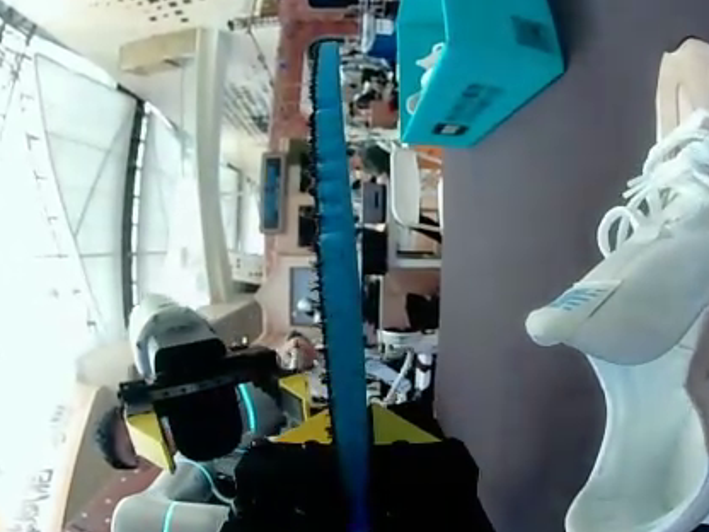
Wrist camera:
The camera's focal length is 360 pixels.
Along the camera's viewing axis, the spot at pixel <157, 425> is 0.16 m out.
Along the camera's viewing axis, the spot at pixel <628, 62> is 0.20 m out.
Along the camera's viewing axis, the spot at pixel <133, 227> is 7.27 m out.
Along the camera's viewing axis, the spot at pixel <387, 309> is 2.61 m out.
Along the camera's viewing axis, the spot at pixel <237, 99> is 6.47 m out.
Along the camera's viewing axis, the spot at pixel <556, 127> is 0.35 m out.
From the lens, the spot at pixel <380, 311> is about 2.65 m away.
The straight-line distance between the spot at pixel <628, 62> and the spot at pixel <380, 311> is 2.50 m.
